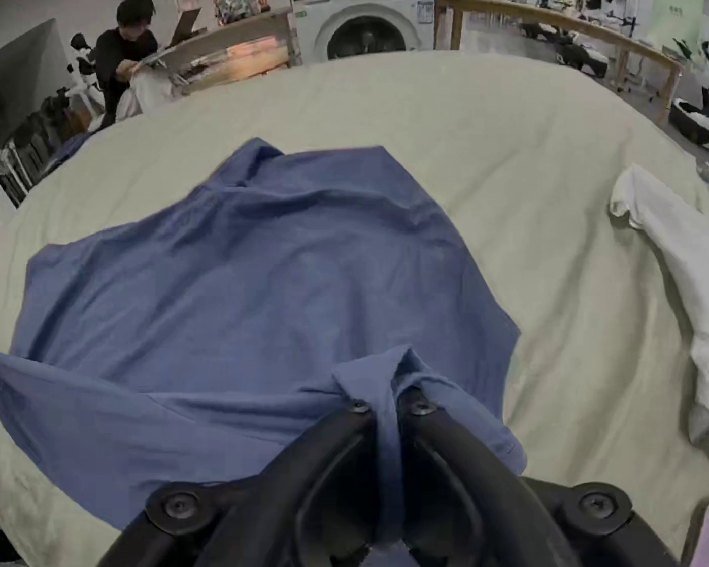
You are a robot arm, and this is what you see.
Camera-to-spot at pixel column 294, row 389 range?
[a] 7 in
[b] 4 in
a
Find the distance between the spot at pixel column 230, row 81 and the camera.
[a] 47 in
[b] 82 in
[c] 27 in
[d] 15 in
a
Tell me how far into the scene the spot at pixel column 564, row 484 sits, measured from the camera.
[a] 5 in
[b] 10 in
a
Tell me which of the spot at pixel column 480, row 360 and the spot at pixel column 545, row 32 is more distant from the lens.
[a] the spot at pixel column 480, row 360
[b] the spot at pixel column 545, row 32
b
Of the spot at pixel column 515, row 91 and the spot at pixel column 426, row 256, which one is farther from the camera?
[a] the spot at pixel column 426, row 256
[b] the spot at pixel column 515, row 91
b
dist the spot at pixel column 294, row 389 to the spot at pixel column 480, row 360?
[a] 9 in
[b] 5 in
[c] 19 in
b
